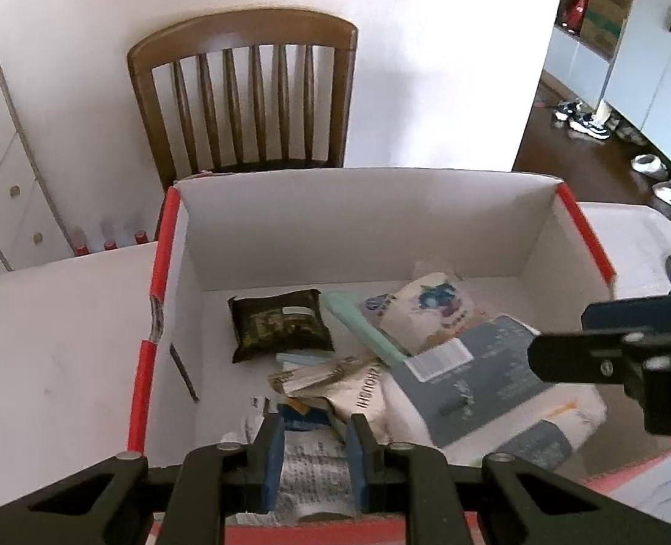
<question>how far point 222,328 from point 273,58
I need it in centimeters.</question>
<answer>It comes to 74.4 centimeters.</answer>
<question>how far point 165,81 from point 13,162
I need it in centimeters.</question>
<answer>It comes to 36.2 centimeters.</answer>
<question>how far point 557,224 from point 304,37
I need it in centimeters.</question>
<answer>It comes to 71.3 centimeters.</answer>
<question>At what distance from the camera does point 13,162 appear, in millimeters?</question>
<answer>I'd say 759 millimeters.</answer>
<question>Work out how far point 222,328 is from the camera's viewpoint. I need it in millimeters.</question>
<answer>That's 333 millimeters.</answer>
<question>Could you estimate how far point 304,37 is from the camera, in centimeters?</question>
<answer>That's 83.2 centimeters.</answer>
